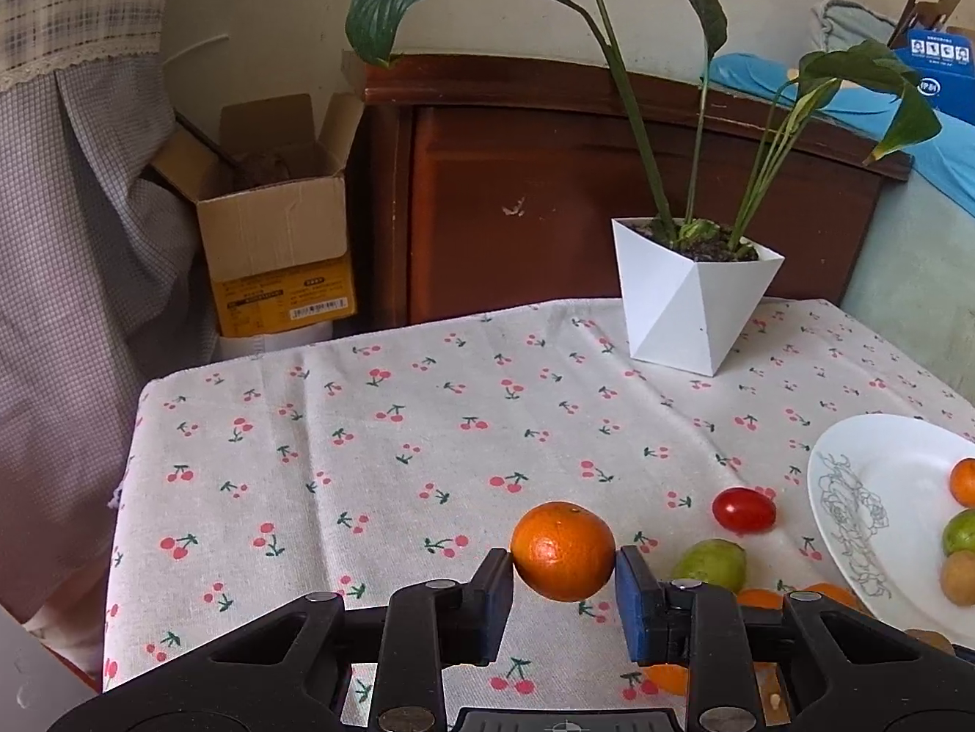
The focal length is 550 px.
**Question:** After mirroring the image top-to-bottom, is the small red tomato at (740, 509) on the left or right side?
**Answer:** right

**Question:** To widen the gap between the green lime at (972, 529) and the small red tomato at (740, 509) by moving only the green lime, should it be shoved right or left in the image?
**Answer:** right

